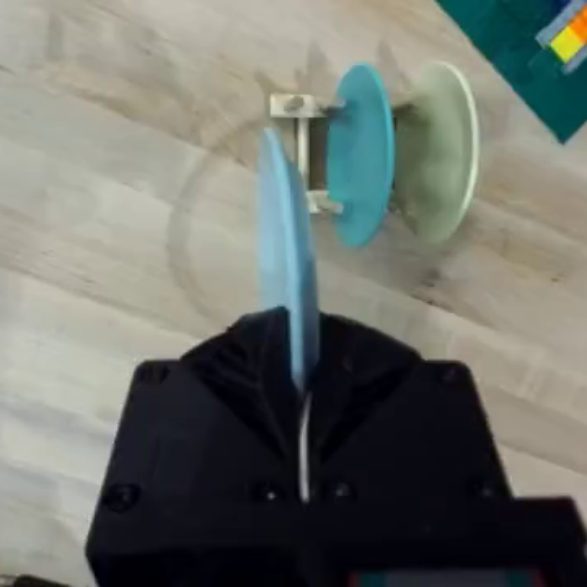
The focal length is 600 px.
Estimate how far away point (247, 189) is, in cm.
44.3
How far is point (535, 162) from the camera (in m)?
0.46
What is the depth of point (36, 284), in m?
0.44
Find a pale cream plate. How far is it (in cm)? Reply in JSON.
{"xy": [441, 149], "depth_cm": 37.8}
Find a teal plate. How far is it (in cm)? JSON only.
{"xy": [364, 150], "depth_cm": 36.5}
